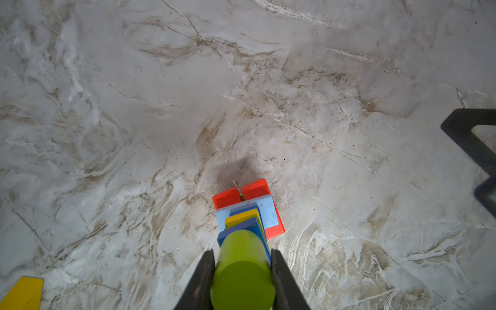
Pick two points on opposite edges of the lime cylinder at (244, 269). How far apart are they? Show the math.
Real size: about 2.5 cm
Edges: (215, 269), (270, 269)
Size in the image = 270 - 215 = 55 px
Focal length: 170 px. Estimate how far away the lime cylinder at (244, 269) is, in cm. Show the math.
Distance from the camera = focal length * real size / size in the image = 170 * 2.5 / 55 = 7.7 cm
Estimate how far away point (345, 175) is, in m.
0.244
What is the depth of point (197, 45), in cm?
24.7
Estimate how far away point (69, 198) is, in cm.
23.6
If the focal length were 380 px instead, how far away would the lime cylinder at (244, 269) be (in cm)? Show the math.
Distance from the camera = focal length * real size / size in the image = 380 * 2.5 / 55 = 17.3 cm
